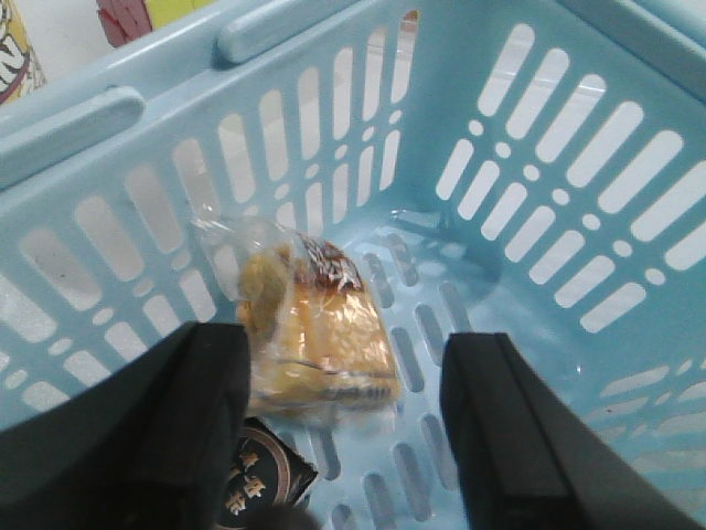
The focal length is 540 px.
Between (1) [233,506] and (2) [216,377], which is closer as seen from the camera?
(2) [216,377]

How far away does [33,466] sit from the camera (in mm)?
68

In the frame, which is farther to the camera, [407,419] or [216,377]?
[407,419]

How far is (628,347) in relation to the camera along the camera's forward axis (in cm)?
28.4

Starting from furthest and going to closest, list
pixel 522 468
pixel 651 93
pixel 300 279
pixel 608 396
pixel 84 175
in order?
pixel 608 396, pixel 300 279, pixel 651 93, pixel 84 175, pixel 522 468

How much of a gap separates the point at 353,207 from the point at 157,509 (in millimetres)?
266

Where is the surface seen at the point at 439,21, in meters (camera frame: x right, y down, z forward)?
(0.039, -0.100, 0.248)

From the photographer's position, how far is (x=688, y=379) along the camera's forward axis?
0.226m

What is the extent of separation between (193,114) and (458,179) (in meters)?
0.180

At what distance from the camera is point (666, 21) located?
0.200 m

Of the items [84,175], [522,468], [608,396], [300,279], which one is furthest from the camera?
[608,396]

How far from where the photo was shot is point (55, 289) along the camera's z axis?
19.7 cm

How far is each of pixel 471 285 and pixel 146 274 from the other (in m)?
0.199

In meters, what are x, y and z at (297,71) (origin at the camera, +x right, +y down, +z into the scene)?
(-0.022, -0.066, 0.210)

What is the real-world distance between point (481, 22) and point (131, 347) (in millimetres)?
222

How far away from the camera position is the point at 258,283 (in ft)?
0.842

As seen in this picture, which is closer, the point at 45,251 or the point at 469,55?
the point at 45,251

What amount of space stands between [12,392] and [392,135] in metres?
0.214

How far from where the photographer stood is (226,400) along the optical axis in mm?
93

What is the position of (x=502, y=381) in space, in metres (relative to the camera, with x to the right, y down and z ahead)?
(0.026, 0.025, 0.096)

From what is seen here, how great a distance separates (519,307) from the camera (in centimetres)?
33.5

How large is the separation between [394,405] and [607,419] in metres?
0.107

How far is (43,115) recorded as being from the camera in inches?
6.23
